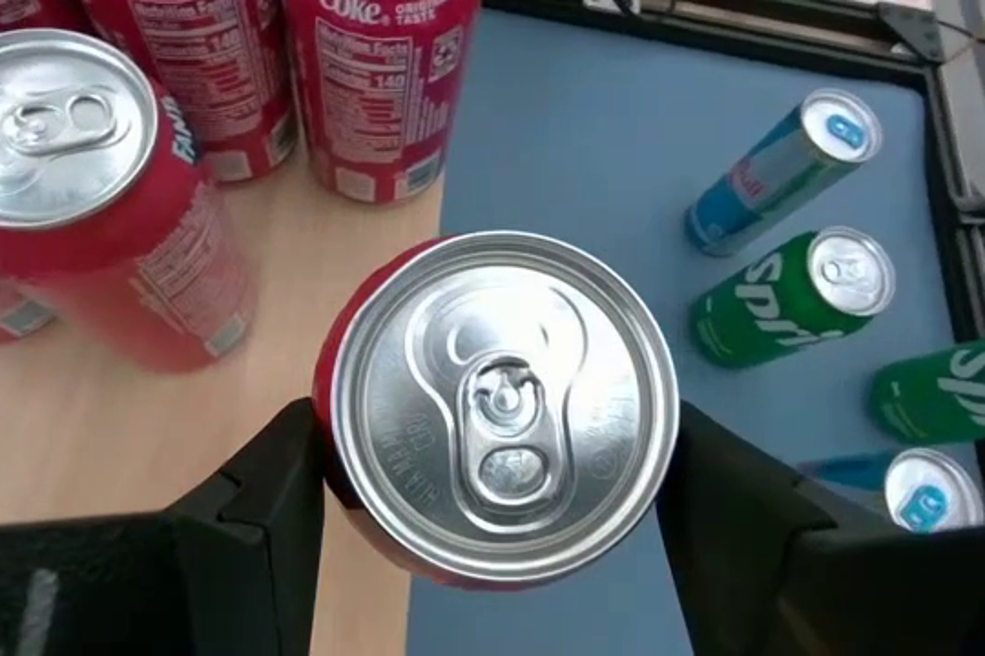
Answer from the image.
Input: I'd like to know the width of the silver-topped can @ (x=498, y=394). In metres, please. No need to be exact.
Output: 0.05 m wide.
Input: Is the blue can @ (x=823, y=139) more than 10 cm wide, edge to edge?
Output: No
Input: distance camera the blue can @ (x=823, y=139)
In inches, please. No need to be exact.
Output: Looks like 14 in.
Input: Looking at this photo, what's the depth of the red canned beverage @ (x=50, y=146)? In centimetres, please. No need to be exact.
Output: Somewhere near 13 cm.
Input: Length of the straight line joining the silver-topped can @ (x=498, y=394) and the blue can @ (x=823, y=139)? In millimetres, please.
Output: Approximately 358 mm.
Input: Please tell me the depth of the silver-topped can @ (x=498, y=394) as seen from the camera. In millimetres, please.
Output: The silver-topped can @ (x=498, y=394) sits about 92 mm away.
